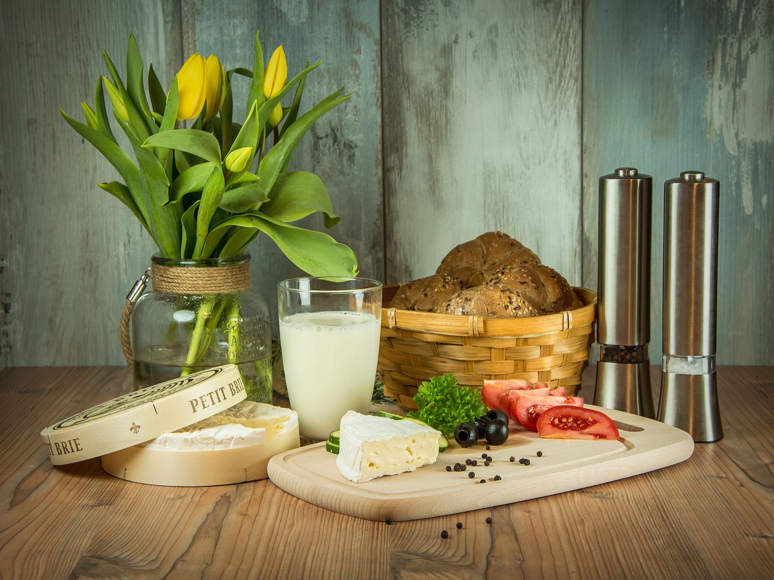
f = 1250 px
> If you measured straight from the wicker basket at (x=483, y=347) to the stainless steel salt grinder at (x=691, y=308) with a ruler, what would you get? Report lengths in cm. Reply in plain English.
approx 17.2 cm
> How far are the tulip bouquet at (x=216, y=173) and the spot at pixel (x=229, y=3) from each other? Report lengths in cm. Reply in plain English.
My estimate is 31.6 cm.
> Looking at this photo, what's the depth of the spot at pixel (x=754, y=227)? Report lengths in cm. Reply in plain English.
That's 126.0 cm.
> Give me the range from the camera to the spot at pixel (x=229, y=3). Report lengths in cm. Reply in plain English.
Estimated at 124.3 cm.
